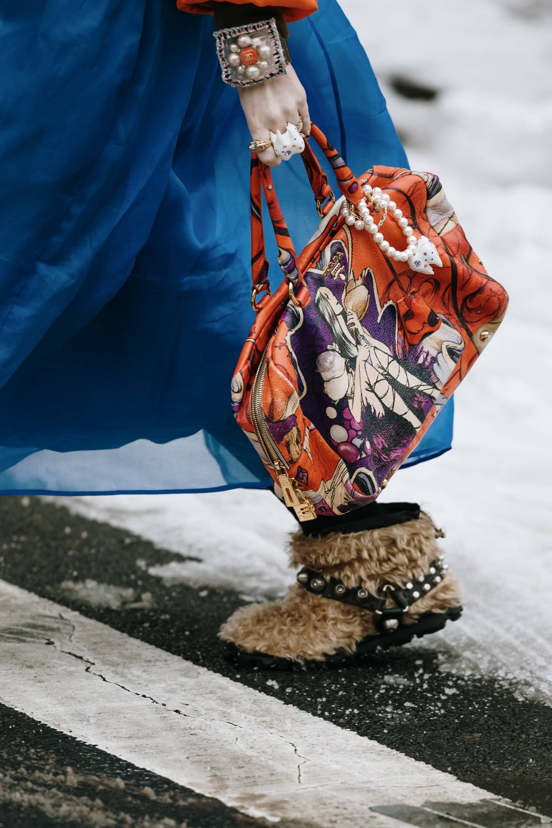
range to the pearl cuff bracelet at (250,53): 1.43 meters
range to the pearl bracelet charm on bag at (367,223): 1.53 meters
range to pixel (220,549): 2.17 meters
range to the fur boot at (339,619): 1.66 meters
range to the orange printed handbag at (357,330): 1.54 meters
